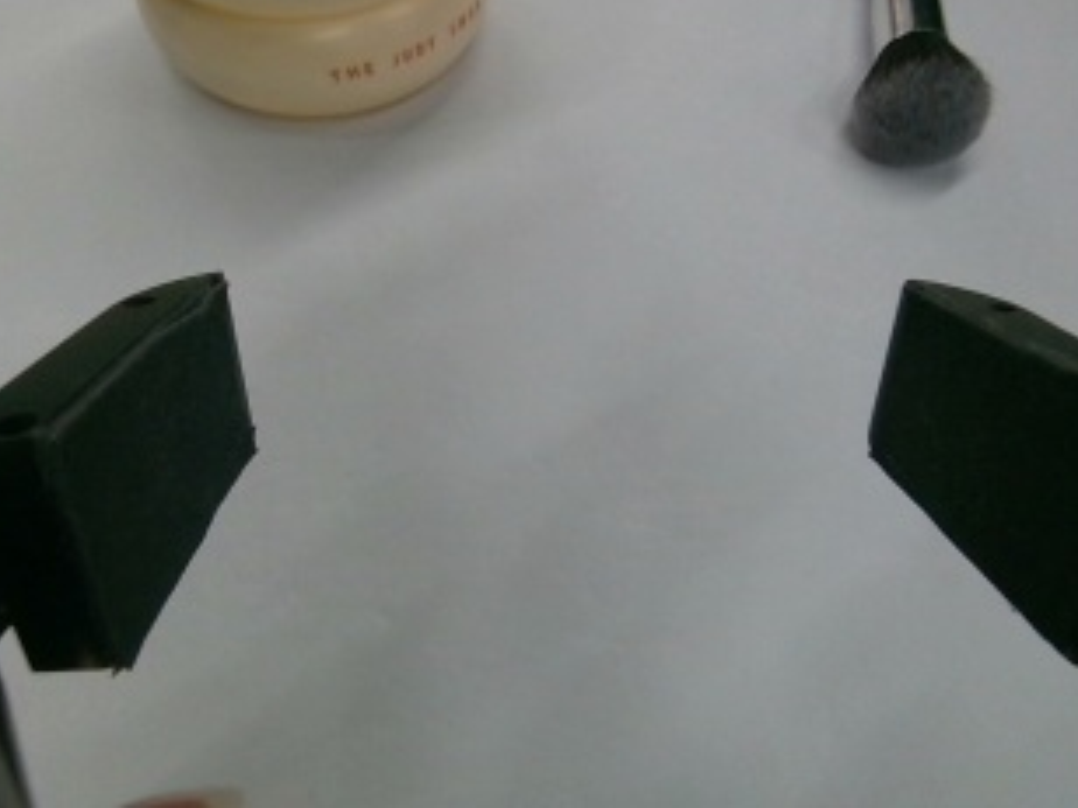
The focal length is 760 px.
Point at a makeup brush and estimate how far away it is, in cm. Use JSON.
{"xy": [922, 99], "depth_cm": 20.5}
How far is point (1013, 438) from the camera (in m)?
0.077
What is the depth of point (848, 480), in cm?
17.3
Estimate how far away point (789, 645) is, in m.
0.155
